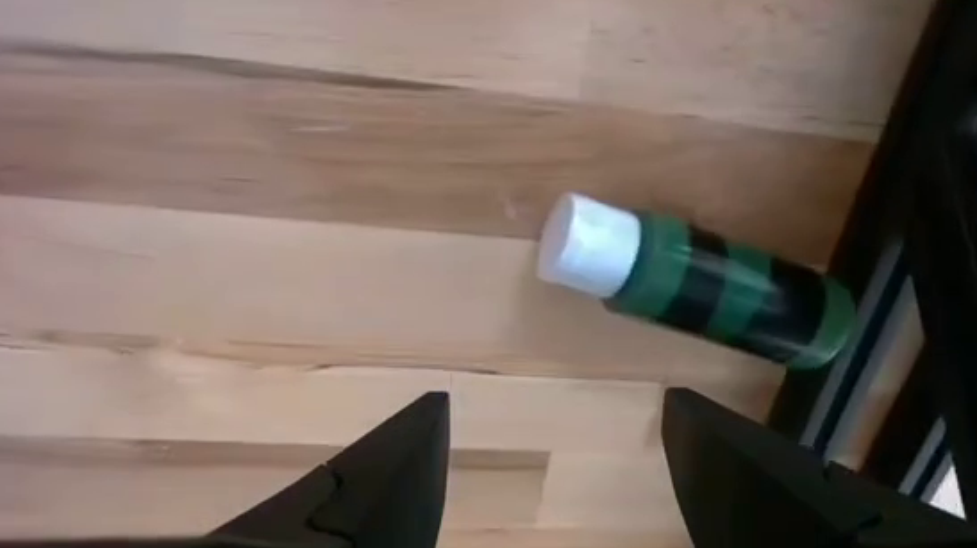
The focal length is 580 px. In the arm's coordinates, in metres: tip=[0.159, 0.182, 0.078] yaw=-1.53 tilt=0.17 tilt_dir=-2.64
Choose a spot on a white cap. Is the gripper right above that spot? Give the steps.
White cap: pixel (590, 247)
Going straight down, the gripper lands at: (522, 223)
Offset right in the image ≈ 0.018 m
Offset up in the image ≈ 0.001 m
Image right, in the arm's axes = (cos(yaw), sin(yaw)) = (cos(-1.53), sin(-1.53)) = (0.041, -0.999)
Image up, in the arm's axes = (-sin(yaw), cos(yaw)) = (0.999, 0.041)
Move = offset right × image right + offset up × image up = 0.018 × (0.041, -0.999) + 0.001 × (0.999, 0.041) = (0.002, -0.018) m
New position = tip + move = (0.159, 0.182) + (0.002, -0.018) = (0.161, 0.164) m
Distance to move = √(0.002² + (-0.018)²) = 0.018 m
Lined up (within 0.02 m)? 0.018 < 0.02, so yes
